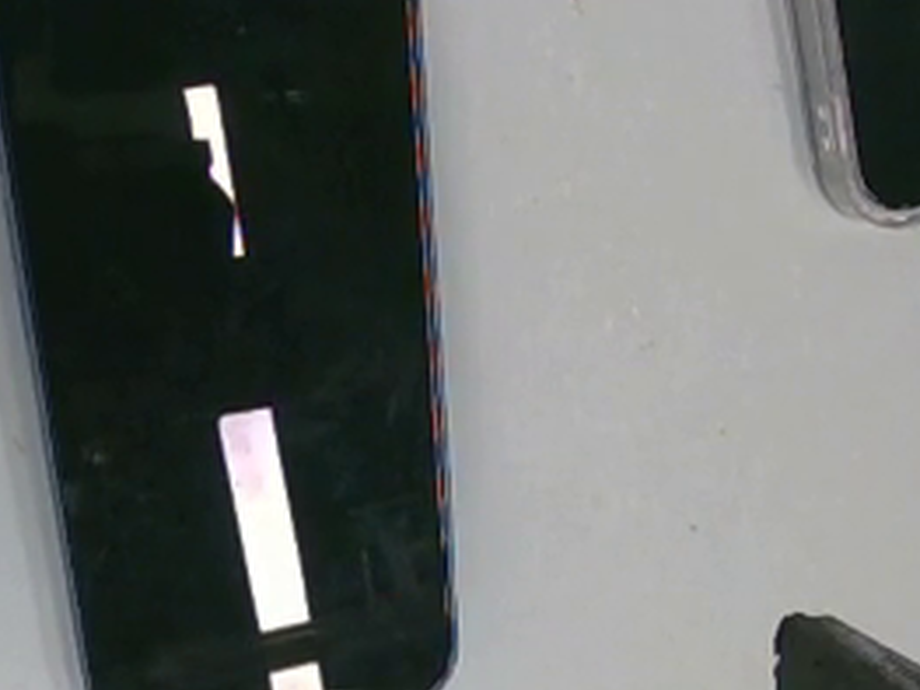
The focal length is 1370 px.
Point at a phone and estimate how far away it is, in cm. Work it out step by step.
Location: (208, 78)
Edges: (32, 346), (434, 293)
Size in pixels = sqrt((434 - 32)**2 + (346 - 293)**2) = 405 px
Actual size ~ 7.1 cm
Depth = focal length * actual size / size in pixels = 1370 * 7.1 / 405 = 24.0 cm
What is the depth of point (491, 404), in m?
0.26
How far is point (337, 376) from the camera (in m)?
0.25
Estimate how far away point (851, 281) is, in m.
0.27
